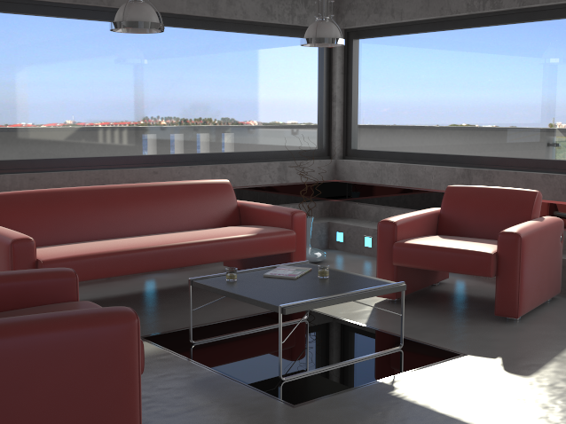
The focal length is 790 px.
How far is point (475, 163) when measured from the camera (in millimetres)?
7811

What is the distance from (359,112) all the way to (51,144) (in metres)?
3.59

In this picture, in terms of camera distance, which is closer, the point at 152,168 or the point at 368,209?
the point at 152,168

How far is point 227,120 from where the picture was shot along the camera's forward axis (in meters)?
8.33

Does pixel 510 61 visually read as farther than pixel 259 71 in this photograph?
No

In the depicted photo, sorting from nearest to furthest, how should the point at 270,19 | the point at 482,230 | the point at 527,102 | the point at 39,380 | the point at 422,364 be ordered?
the point at 39,380 → the point at 422,364 → the point at 482,230 → the point at 527,102 → the point at 270,19

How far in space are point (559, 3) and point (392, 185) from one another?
2537 mm

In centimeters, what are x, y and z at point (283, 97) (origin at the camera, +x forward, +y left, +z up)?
(878, -1, 128)

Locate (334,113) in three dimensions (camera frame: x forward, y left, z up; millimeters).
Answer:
(9120, -602, 1146)

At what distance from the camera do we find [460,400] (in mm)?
4122

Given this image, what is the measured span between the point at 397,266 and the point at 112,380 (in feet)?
11.0

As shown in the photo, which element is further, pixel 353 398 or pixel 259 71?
pixel 259 71

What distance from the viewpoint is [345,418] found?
153 inches

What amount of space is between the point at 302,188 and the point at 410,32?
207 cm

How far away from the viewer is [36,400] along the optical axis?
3098 mm

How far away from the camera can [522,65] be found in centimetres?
737

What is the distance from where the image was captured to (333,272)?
5328mm

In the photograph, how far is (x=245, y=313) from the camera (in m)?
5.91

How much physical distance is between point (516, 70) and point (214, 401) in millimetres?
4797

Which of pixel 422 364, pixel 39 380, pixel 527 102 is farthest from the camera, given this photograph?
pixel 527 102

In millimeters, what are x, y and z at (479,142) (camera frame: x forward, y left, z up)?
(7816, -1953, 692)

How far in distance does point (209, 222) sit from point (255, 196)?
150 centimetres

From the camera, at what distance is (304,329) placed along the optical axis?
216 inches
